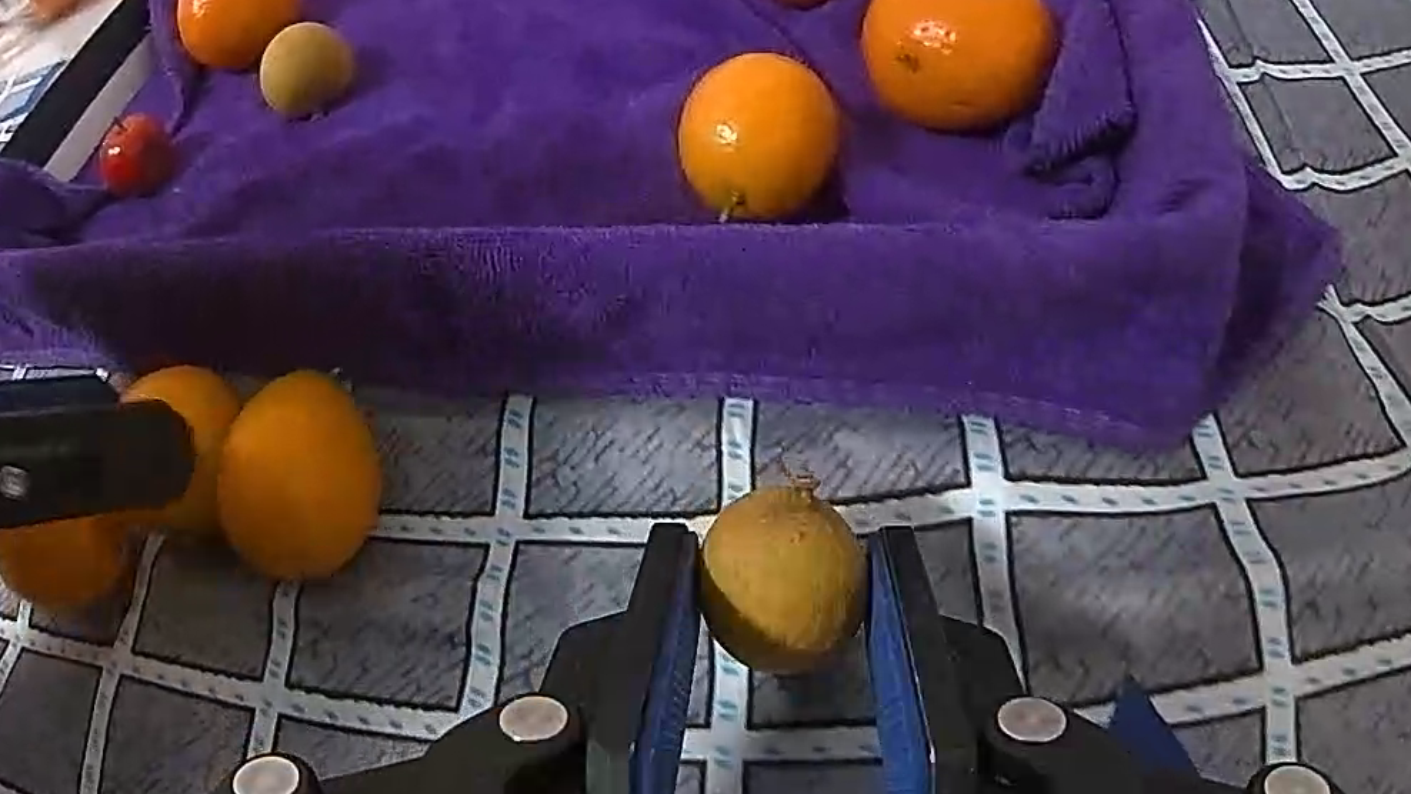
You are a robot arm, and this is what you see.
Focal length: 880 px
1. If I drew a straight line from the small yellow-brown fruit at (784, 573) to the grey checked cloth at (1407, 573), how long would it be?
approx. 10.3 cm
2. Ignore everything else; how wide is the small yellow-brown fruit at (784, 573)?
approx. 2.1 cm
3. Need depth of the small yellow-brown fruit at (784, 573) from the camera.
approx. 10.4 cm
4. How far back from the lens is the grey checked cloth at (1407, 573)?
approx. 11.4 cm
